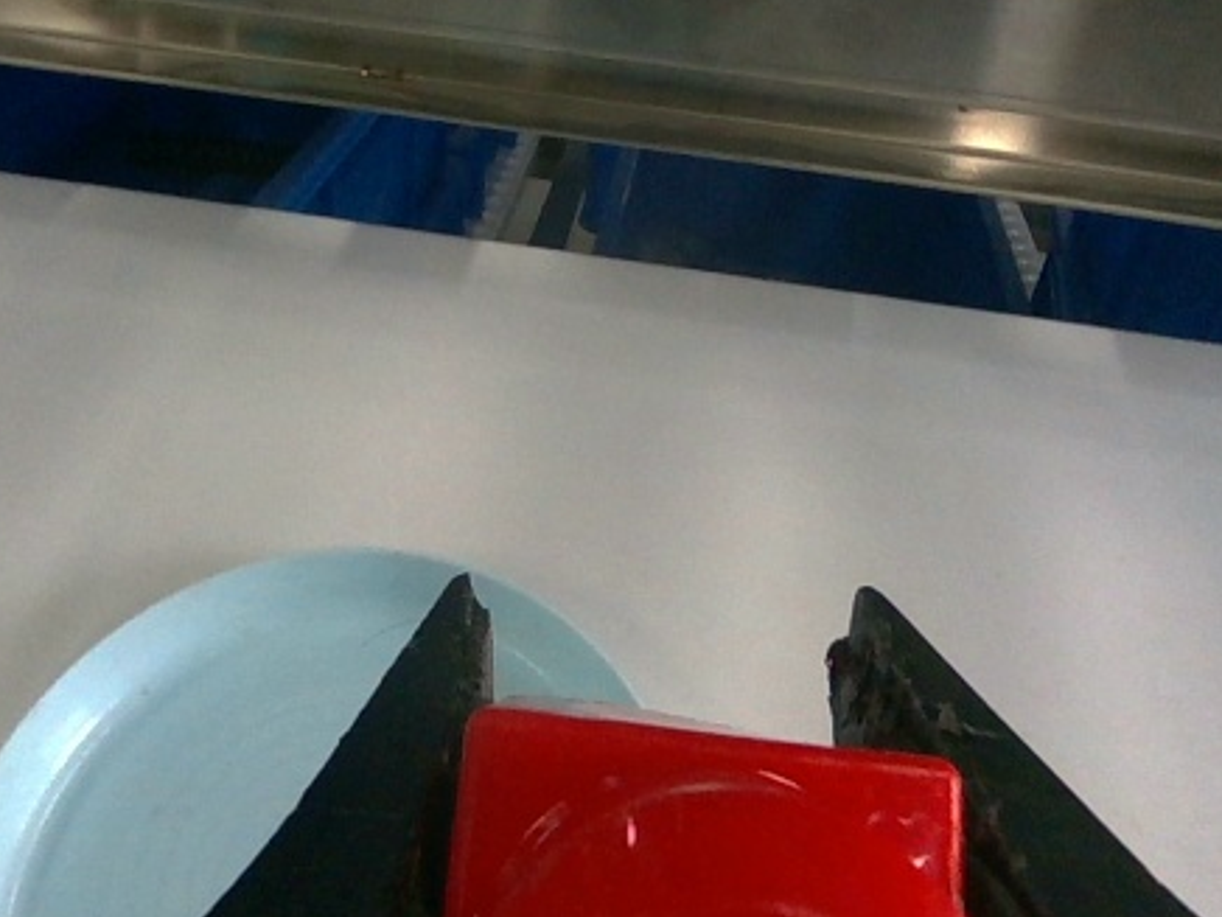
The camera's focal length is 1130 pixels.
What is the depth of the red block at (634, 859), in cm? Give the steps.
Actual size: about 3.1 cm
Endpoints: (449, 859), (962, 859)
Size in pixels = 962 - 449 = 513 px
Depth = focal length * actual size / size in pixels = 1130 * 3.1 / 513 = 6.8 cm
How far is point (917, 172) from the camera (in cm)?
38.9
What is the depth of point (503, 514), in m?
0.376
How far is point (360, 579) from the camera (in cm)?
34.0
